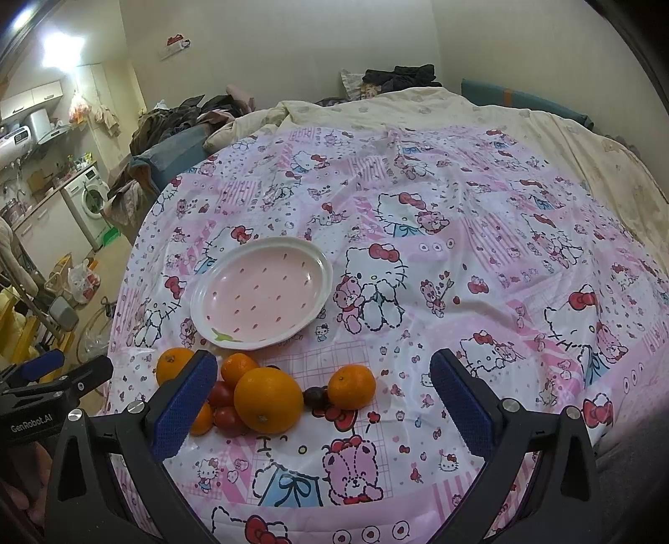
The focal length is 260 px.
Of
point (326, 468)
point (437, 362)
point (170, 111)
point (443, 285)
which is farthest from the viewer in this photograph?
point (170, 111)

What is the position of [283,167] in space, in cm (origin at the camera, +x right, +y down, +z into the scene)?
(-10.0, -27.4, 58.9)

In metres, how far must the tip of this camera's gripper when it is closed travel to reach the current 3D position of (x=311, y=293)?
0.211

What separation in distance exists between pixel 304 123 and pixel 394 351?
0.882m

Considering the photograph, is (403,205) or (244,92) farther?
(244,92)

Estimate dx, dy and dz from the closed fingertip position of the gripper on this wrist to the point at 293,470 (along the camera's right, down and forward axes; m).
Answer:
(-0.026, 0.123, 0.042)

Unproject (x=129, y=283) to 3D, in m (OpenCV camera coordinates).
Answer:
(-0.395, 0.010, 0.415)

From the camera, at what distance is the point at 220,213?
1.710 feet

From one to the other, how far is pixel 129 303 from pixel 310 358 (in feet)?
1.286

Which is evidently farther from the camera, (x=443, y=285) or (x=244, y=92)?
(x=244, y=92)

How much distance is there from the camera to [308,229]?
1.400ft

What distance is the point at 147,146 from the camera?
2.423 feet

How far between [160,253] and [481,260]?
0.571 m

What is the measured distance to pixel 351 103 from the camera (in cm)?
114.9

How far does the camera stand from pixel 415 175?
1.564 ft

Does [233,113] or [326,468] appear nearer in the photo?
[326,468]

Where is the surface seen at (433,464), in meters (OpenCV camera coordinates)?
(0.086, 0.146, 0.150)

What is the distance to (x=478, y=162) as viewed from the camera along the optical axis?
1.678 ft

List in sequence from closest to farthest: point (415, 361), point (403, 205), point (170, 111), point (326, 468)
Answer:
point (326, 468) < point (415, 361) < point (403, 205) < point (170, 111)

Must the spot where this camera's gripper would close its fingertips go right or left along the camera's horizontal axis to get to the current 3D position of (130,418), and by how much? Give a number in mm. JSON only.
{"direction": "left", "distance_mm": 61}

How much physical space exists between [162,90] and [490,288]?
1.961m

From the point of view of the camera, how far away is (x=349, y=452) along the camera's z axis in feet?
0.573

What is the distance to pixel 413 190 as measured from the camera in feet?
1.487

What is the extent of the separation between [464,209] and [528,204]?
164 millimetres

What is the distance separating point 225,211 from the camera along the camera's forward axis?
0.525 m

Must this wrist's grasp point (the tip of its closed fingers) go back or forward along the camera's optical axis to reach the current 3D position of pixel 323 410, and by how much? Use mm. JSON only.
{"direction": "forward", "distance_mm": 91}

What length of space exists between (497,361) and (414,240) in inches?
8.30
